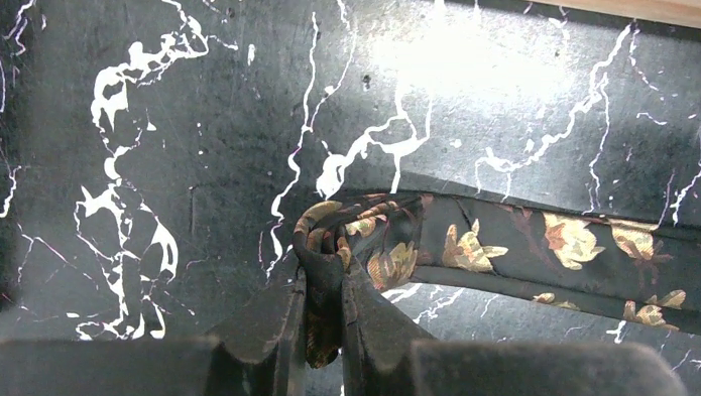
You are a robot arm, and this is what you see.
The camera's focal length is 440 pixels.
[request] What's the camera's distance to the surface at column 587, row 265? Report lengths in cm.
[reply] Around 19.9 cm.
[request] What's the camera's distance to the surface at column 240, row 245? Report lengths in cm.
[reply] Around 20.7 cm.
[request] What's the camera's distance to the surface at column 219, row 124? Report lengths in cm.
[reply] Around 19.5 cm.
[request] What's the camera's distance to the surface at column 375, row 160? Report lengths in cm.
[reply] Around 19.8 cm.
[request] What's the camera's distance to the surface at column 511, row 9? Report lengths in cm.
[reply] Around 18.4 cm.
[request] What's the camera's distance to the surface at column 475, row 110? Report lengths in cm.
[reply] Around 19.4 cm.
